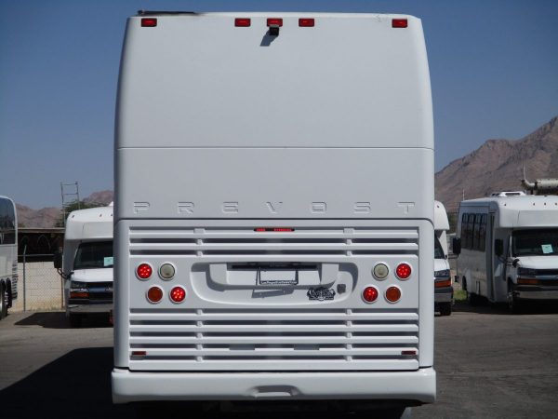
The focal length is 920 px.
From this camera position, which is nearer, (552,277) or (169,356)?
(169,356)

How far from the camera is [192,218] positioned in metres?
8.20

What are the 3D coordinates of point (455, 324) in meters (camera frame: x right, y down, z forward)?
(3.94, 2.56, 20.64)

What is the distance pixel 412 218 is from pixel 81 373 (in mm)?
7487

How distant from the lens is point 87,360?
50.8 feet

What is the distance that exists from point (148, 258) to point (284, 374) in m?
1.58

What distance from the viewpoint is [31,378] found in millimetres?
13586

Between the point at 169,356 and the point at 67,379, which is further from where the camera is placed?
the point at 67,379

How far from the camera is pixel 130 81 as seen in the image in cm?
824

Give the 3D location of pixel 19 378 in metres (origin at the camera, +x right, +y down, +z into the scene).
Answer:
(-3.84, 2.49, 13.64)

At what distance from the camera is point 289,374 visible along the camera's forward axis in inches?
319

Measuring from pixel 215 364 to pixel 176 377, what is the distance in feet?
1.17

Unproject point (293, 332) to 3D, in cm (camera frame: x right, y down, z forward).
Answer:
(13, 109, 819)

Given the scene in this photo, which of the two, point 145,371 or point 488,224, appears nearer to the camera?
point 145,371

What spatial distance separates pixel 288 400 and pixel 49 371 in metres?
7.12

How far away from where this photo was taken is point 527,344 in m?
16.7

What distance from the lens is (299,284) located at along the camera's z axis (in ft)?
27.0

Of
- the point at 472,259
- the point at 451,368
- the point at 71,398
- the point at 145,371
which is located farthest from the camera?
the point at 472,259

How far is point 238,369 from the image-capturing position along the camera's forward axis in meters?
8.11

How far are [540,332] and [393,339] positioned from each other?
36.8 feet

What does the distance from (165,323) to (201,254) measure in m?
0.69

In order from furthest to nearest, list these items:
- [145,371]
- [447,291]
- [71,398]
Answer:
[447,291] → [71,398] → [145,371]

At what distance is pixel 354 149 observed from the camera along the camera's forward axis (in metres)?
8.22
